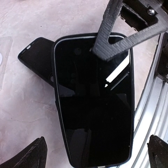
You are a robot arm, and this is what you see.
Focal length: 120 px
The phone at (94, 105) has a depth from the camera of 116 millimetres.
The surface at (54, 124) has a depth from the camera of 210 millimetres.
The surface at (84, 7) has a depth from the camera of 341 millimetres.
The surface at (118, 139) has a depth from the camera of 120 millimetres.
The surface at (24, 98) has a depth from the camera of 222 millimetres.
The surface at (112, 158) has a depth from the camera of 123 millimetres.
